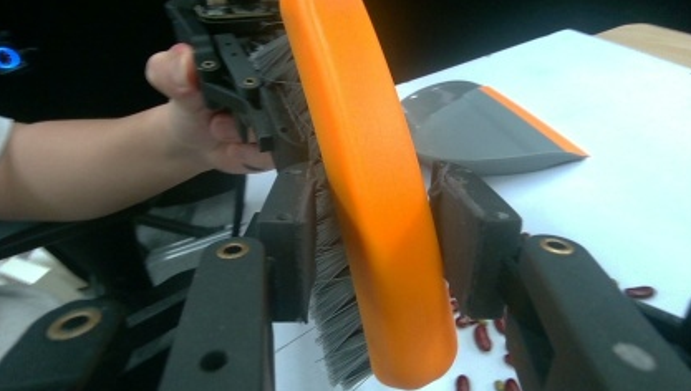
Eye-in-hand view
distance pixel (615, 125) to pixel (536, 50) (centimetres) = 21
camera depth of pixel (410, 272) (centimetres) = 8
pixel (686, 219) vs pixel (536, 50) closest = pixel (686, 219)
additional distance pixel (189, 252) beyond pixel (161, 171) (centimetres) = 95
pixel (398, 254) depth value (centimetres) = 8
true distance pixel (686, 219) to pixel (189, 252) (centimetres) = 128
pixel (161, 171) → pixel (398, 254) length (centimetres) = 27
depth reading for pixel (615, 125) (centimetres) = 34
